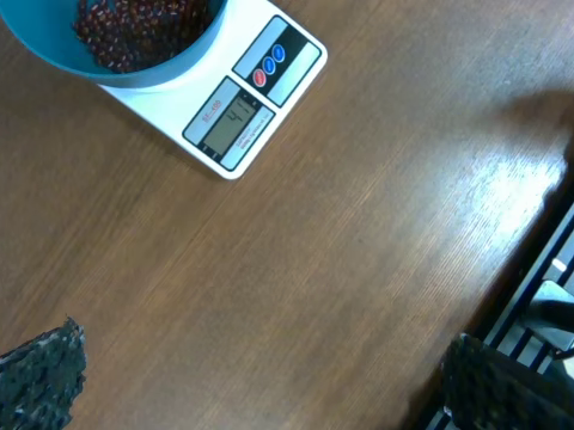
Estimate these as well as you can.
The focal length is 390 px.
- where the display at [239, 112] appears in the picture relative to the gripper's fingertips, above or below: above
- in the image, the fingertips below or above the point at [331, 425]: above
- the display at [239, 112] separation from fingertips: 11in
